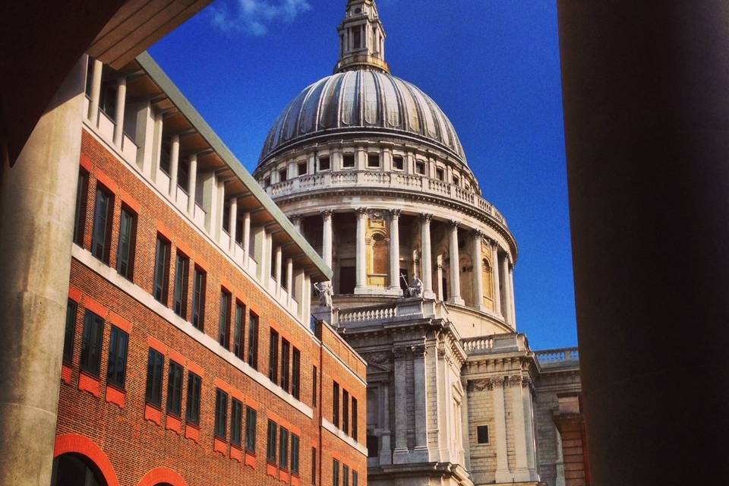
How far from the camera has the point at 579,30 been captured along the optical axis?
23.7 ft

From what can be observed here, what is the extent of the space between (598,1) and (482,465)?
70886 mm

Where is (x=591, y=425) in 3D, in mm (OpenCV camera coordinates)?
(1565, 1261, 6570)

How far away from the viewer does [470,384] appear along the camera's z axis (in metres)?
76.9

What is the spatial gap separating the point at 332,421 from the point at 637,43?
41.4 meters

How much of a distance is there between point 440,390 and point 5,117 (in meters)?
57.0

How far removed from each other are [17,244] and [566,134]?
37.3ft

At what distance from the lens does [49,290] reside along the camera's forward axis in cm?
1667

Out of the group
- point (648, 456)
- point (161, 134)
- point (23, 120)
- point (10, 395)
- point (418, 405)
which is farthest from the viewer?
point (418, 405)

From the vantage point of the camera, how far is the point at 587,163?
688 cm

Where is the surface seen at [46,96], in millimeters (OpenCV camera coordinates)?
(-4249, -1965, 12727)

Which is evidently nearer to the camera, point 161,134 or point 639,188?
point 639,188

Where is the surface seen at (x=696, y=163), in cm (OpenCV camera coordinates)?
(221, -53, 634)

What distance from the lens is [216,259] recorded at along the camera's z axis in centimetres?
3503

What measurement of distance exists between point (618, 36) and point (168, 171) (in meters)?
27.4

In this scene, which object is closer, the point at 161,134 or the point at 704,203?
the point at 704,203

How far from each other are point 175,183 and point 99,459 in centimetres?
1060

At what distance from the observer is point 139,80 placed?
30.3m

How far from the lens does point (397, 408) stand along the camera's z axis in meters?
67.4

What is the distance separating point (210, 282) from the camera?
3425 cm

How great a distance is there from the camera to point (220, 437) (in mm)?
33781

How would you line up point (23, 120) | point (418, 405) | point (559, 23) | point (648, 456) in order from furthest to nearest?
point (418, 405) > point (23, 120) > point (559, 23) > point (648, 456)
